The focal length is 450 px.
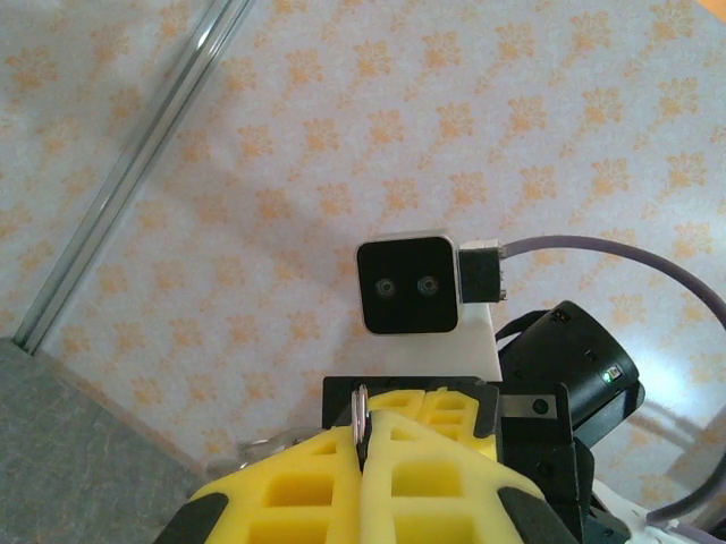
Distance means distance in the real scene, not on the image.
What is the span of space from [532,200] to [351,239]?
0.853 feet

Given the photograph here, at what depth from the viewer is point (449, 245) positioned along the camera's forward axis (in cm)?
18.0

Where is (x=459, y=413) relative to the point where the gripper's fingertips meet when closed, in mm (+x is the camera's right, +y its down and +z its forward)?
(31, 10, 47)

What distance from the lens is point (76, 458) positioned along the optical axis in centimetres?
58.1

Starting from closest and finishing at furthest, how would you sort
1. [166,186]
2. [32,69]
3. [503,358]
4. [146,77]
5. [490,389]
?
1. [490,389]
2. [503,358]
3. [32,69]
4. [146,77]
5. [166,186]

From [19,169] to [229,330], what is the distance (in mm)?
337

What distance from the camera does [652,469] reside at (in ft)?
2.177

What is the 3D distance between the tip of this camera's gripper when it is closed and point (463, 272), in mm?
103

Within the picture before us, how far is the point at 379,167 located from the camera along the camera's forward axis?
0.632 meters

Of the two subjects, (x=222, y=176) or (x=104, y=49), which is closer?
(x=104, y=49)

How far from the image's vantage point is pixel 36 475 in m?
0.531

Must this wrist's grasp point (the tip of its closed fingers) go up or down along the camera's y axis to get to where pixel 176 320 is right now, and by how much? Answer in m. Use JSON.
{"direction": "down", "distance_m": 0.039}

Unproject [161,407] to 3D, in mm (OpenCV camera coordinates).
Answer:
(-320, 220, 724)

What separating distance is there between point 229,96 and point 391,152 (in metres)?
0.245

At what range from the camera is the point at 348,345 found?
0.679 metres

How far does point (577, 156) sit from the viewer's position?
600 millimetres

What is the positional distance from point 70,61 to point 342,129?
32.4cm

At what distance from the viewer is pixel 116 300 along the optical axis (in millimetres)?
702

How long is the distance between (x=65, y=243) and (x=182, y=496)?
0.407 metres

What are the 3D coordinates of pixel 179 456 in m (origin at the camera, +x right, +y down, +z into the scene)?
(-0.290, 0.299, 0.724)

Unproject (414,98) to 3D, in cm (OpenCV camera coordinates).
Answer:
(7.8, -24.1, 61.1)

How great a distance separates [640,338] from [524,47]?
437 mm

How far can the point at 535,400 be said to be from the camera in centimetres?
18.1

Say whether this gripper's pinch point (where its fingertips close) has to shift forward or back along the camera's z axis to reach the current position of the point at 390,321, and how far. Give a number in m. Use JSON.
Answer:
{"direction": "forward", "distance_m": 0.099}

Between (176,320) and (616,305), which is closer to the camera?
(616,305)

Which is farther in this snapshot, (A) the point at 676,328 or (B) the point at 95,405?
(B) the point at 95,405

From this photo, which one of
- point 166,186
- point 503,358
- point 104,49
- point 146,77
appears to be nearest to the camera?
point 503,358
